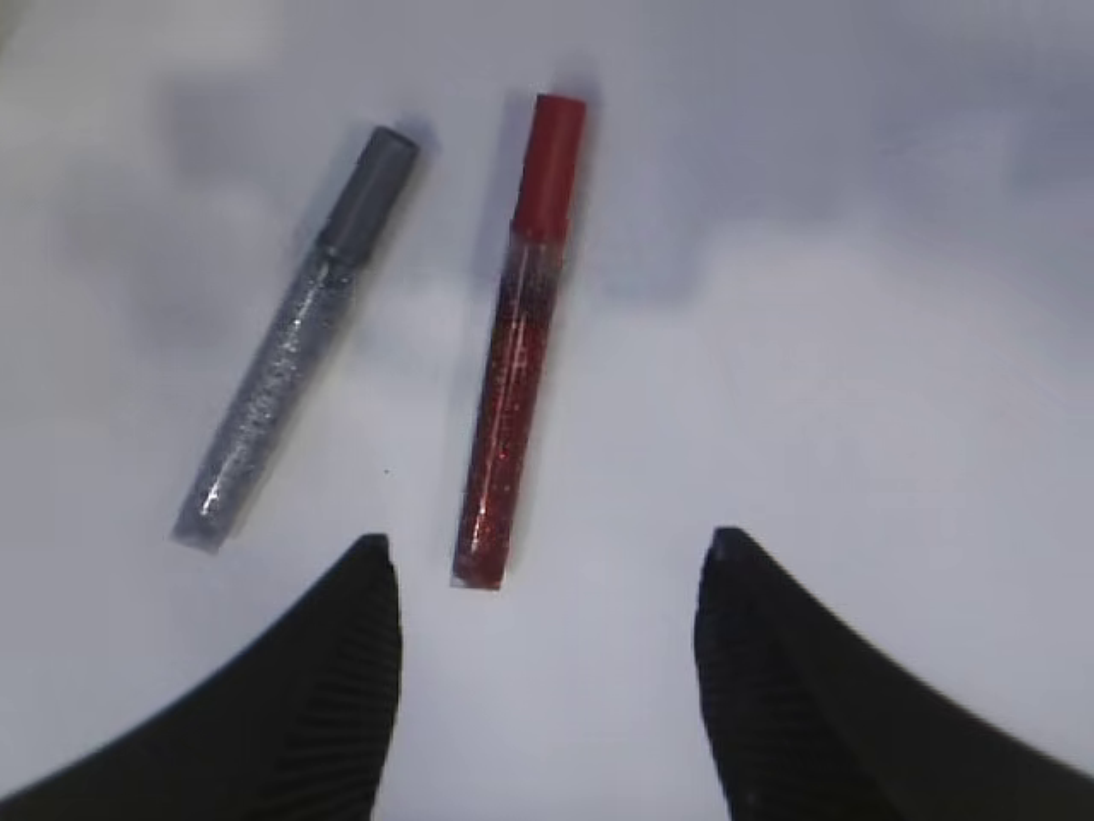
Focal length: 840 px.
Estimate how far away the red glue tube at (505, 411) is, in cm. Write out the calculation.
Physical span ≈ 12.7 cm
Endpoints: (472, 586), (565, 96)
Apparent span = sqrt((565 - 472)^2 + (586 - 96)^2) = 499 px
Depth = focal length * physical span / apparent span = 840 * 12.7 / 499 = 21.4 cm
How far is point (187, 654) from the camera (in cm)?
26.5
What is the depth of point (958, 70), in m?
0.184
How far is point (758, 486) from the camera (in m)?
0.217
